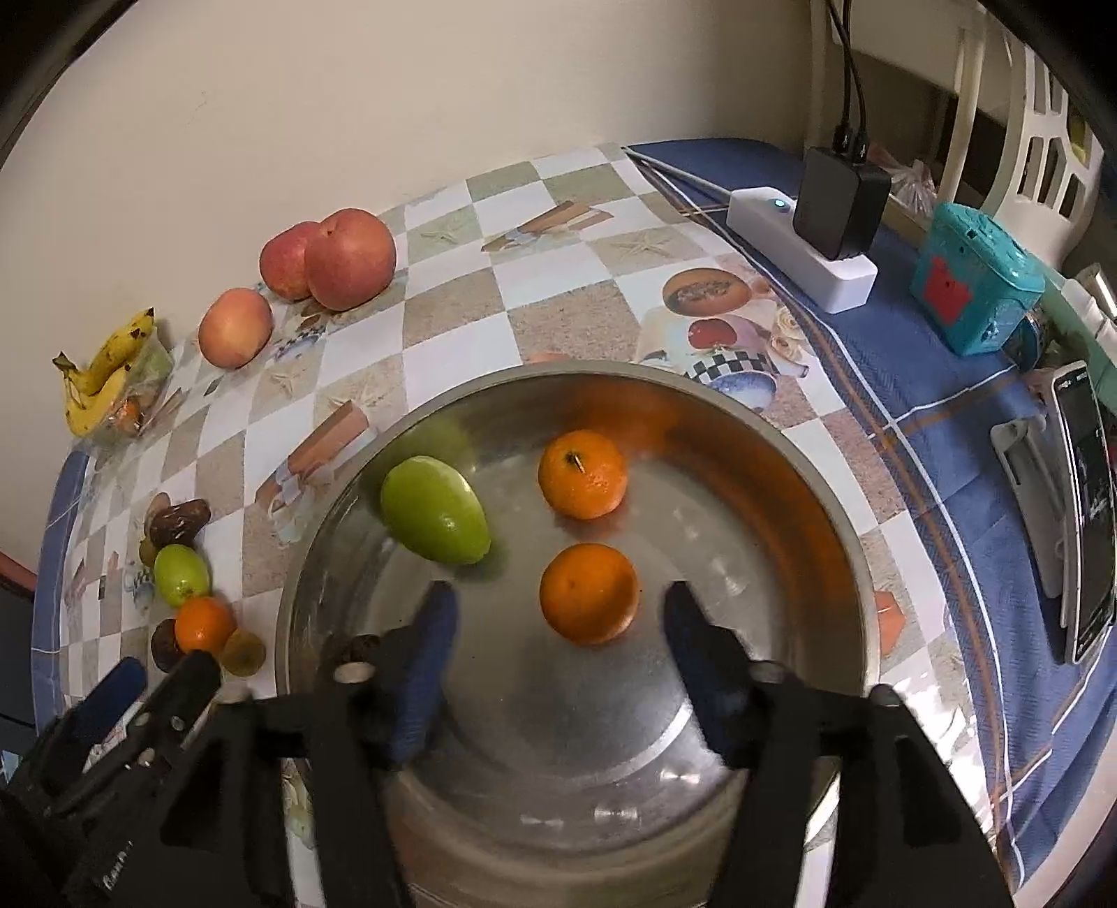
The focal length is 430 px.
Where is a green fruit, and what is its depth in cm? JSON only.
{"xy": [432, 512], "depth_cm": 16.1}
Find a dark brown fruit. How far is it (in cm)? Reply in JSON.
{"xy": [192, 515], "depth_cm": 20.9}
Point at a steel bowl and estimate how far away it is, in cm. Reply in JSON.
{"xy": [567, 780], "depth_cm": 13.5}
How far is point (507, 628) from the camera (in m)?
0.168
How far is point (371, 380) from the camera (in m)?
0.233
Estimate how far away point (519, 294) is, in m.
0.238
